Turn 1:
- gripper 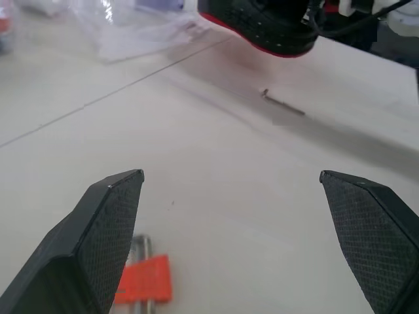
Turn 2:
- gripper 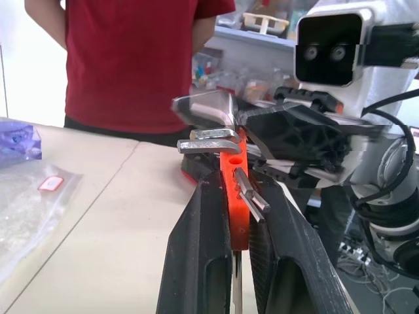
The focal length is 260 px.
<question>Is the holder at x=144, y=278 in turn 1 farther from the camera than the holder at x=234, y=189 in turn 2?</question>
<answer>Yes</answer>
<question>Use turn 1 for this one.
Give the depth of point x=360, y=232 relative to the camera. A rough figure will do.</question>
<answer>Roughly 0.08 meters</answer>
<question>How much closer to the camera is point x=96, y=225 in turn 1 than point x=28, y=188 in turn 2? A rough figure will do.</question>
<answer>0.33 meters</answer>
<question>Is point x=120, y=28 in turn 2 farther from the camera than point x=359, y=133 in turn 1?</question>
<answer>Yes</answer>
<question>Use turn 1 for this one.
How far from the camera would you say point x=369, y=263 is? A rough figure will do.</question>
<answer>Roughly 0.07 meters</answer>
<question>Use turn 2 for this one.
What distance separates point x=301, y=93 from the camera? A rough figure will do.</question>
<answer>Roughly 0.16 meters</answer>
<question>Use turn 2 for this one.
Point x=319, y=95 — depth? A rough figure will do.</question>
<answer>Roughly 0.15 meters</answer>
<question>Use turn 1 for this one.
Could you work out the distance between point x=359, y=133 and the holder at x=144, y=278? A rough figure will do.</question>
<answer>Roughly 0.33 meters</answer>
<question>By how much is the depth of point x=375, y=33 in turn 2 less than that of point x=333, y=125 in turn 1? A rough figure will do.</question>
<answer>0.21 meters</answer>
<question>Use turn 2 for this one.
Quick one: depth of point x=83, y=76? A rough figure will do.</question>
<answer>Roughly 0.69 meters</answer>
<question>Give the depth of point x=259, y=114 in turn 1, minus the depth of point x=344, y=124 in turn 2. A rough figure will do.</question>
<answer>0.20 meters</answer>
